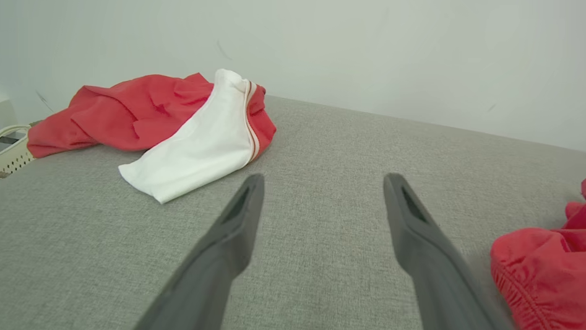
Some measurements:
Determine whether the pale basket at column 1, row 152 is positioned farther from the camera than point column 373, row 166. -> Yes
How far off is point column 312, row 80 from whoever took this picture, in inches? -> 23.8in
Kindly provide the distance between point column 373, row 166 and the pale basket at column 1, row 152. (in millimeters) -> 719mm
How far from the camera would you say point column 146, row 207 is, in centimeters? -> 23.8cm
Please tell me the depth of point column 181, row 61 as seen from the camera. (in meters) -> 0.628m
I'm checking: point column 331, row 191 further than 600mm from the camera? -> No
